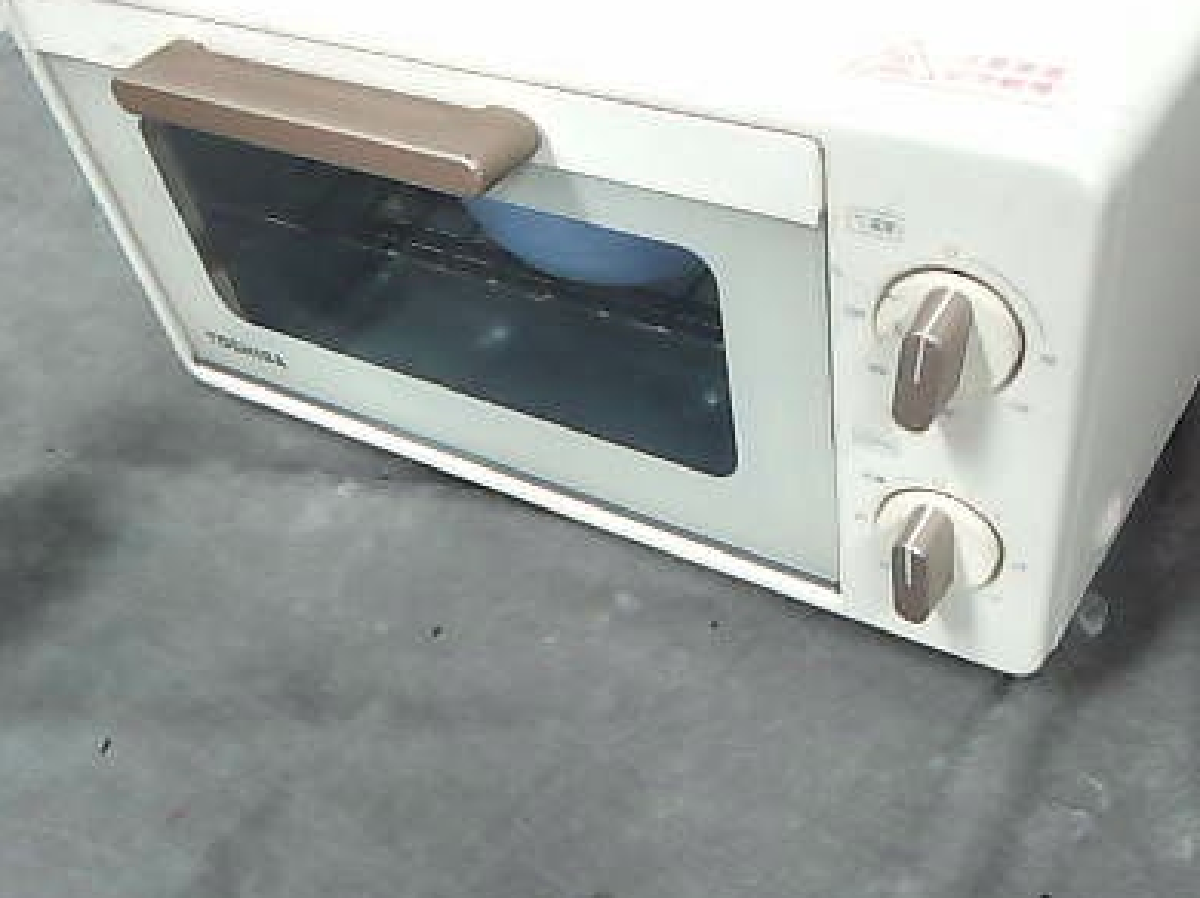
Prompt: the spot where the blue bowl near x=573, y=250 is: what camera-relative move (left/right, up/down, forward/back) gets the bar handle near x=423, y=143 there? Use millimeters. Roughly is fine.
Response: right: 40 / down: 18 / forward: 38

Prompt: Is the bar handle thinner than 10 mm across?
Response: No.

